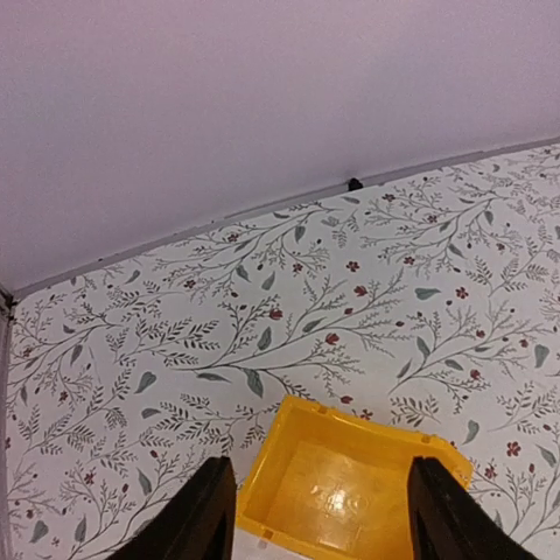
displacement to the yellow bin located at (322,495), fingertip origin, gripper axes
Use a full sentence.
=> Head 0.1 cm to the right, 24.2 cm down and 15.0 cm forward.
